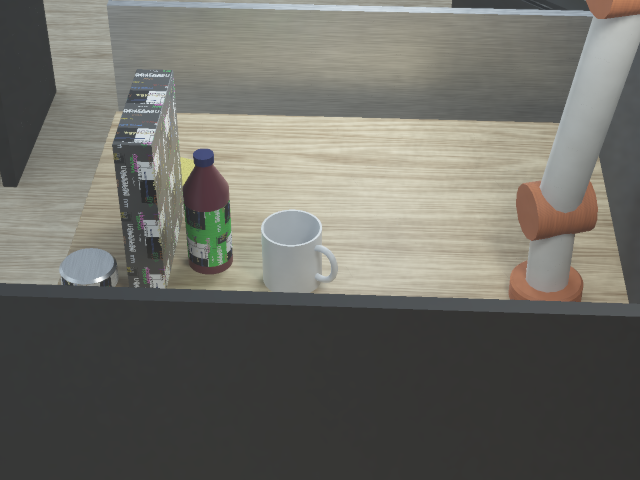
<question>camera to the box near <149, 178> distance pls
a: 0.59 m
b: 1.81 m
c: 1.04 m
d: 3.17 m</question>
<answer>b: 1.81 m</answer>
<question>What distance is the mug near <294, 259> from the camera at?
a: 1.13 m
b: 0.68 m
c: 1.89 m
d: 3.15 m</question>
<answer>c: 1.89 m</answer>
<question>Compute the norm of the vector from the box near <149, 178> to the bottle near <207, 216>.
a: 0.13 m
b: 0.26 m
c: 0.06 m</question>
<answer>a: 0.13 m</answer>
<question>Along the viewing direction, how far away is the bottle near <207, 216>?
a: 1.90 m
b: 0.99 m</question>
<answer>a: 1.90 m</answer>
